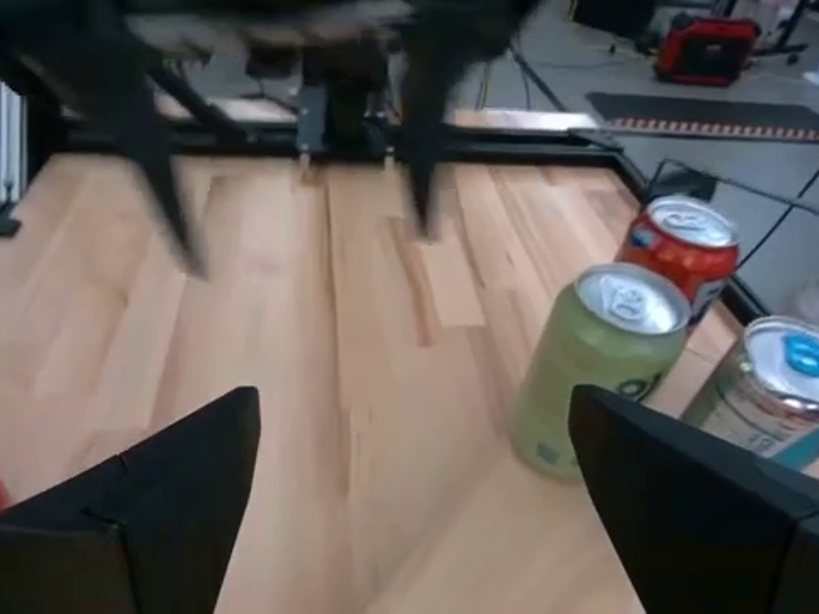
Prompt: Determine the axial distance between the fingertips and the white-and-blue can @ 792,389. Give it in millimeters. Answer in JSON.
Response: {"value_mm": 102}

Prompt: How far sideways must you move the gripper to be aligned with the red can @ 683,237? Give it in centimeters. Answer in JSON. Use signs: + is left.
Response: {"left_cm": -17.3}

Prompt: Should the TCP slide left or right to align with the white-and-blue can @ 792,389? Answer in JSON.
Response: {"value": "right"}

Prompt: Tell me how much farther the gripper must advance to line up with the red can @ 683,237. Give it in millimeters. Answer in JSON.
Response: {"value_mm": 222}

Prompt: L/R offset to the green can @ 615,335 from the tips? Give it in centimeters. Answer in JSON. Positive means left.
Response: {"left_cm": -10.6}

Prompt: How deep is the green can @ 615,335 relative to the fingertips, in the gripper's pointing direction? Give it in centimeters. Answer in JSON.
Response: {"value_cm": 14.7}

